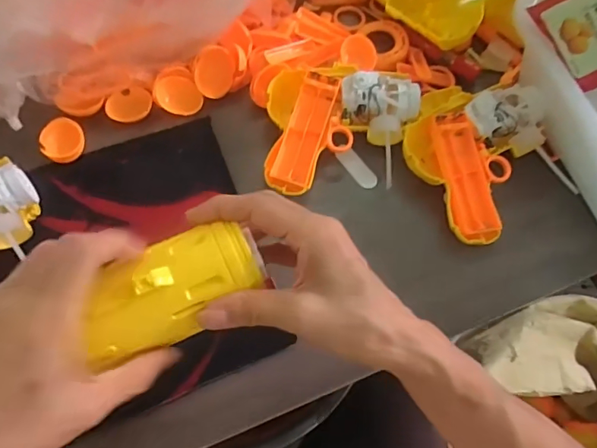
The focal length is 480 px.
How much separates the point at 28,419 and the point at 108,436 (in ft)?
0.485

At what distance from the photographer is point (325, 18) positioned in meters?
0.511

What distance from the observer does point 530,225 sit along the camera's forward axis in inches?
16.76

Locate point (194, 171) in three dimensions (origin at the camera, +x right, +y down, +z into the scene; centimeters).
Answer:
(-10.3, -5.2, 47.8)

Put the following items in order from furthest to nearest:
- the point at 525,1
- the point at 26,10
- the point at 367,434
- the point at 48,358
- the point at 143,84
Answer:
1. the point at 367,434
2. the point at 143,84
3. the point at 525,1
4. the point at 26,10
5. the point at 48,358

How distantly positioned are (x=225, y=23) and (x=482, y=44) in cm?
26.1

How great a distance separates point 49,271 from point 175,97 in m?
0.264

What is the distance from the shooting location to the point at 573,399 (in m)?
0.791

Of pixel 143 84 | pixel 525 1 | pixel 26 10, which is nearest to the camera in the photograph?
pixel 26 10

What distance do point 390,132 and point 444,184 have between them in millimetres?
65

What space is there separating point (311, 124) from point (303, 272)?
0.206 metres

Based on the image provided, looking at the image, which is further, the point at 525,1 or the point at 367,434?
the point at 367,434

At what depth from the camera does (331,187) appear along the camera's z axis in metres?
0.438

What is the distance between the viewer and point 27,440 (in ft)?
0.716

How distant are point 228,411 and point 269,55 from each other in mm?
313

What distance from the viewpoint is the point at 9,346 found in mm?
213

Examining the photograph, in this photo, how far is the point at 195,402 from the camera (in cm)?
36.0

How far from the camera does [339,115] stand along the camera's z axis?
1.418ft

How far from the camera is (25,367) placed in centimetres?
21.2

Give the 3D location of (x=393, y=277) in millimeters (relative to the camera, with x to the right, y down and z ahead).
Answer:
(84, 47, 428)

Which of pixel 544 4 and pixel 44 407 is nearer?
pixel 44 407

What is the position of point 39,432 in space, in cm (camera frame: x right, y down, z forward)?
(-11.8, 9.5, 22.1)

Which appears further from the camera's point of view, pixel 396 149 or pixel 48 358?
pixel 396 149
